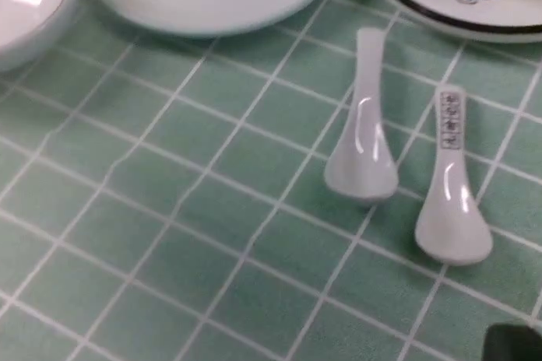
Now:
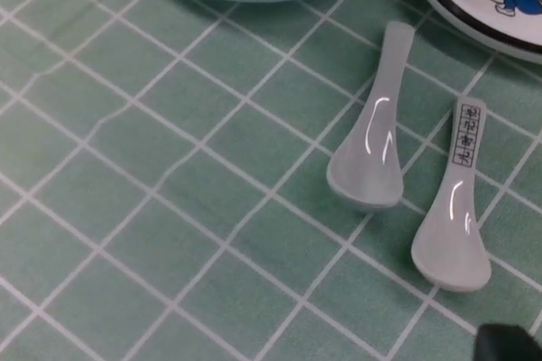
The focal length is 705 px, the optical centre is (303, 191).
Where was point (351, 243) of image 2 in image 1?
[360, 236]
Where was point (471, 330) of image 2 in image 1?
[483, 297]
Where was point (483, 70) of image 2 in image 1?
[457, 58]
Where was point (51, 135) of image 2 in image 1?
[71, 185]
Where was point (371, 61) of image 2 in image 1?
[350, 67]
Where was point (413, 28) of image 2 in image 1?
[383, 31]
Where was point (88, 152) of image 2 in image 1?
[106, 194]
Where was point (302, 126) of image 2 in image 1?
[297, 138]
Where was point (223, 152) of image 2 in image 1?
[228, 174]
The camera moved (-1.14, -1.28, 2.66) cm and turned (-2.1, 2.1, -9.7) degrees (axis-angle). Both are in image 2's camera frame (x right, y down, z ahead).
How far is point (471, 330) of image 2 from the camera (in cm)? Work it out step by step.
In image 1: (483, 297)
Lens distortion: small
Without the rotation = (483, 297) rotated by (2.1, -2.1, 9.7) degrees = (437, 296)
Shift in x = 437 - 471 = -34 px
Pixels from centre = 437 - 303 = 134 px
Depth = (focal length * move right - pixels from centre * move ahead) / shift = (705 * (-1.14) - 134 * 2.66) / (-34) = (-803.7 - 356.44) / (-34) = -1160.14 / (-34) = 34.1 cm
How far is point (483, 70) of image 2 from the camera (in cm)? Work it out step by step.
In image 1: (457, 58)
Lens distortion: small
Without the rotation = (457, 58) rotated by (2.1, -2.1, 9.7) degrees = (454, 58)
Shift in x = 454 - 483 = -29 px
Pixels from centre = 454 - 303 = 151 px
Depth = (focal length * move right - pixels from centre * move ahead) / shift = (705 * (-1.14) - 151 * 2.66) / (-29) = (-803.7 - 401.66) / (-29) = -1205.36 / (-29) = 41.6 cm
